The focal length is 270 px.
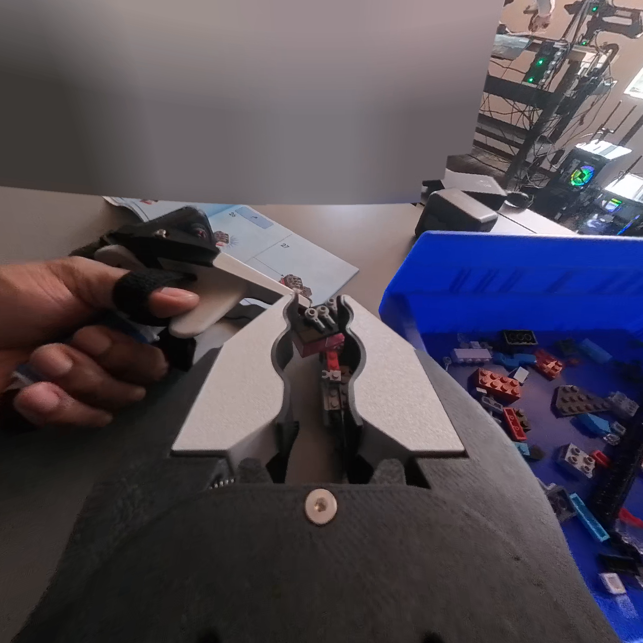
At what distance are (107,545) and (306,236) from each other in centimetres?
33.0

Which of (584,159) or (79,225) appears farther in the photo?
(584,159)

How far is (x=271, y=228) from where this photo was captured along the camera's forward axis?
1.130 feet

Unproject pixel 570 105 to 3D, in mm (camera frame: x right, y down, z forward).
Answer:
(1892, -1638, 2050)

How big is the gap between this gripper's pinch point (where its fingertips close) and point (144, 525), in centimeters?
12.0

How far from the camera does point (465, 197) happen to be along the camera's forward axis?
1.059 ft

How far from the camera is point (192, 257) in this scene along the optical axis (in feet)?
0.544

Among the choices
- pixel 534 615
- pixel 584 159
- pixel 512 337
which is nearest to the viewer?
pixel 534 615

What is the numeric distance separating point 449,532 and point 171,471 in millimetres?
57

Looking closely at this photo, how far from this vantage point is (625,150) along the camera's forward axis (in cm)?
199.8

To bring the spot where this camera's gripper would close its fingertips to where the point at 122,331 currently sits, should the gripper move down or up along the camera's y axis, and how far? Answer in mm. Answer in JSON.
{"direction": "down", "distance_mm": 21}

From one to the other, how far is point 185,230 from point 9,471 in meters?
0.202

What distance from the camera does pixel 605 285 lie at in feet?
0.781

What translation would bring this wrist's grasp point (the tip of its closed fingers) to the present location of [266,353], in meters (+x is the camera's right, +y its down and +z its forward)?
(-0.017, 0.026, -0.061)

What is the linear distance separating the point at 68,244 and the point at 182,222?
0.155 meters

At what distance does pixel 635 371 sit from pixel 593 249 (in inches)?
5.07

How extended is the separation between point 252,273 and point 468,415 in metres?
0.135

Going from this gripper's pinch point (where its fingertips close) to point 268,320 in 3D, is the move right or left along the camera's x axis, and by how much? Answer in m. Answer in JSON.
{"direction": "left", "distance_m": 0.020}

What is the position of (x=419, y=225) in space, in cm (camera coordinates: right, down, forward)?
(12.8, -12.6, 35.3)

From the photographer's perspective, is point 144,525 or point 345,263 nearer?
point 144,525

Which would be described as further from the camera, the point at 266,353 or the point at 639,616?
the point at 639,616

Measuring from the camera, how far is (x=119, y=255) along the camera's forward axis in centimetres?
17.6

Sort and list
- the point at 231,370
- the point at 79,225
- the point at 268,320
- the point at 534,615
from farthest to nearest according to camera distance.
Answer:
the point at 79,225 → the point at 268,320 → the point at 231,370 → the point at 534,615

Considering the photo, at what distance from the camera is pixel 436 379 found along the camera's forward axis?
0.277 ft

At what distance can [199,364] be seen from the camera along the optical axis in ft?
0.289

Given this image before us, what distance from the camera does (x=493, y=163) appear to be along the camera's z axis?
9.547 ft

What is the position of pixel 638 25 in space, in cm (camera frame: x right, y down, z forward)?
(202.1, -188.8, 172.2)
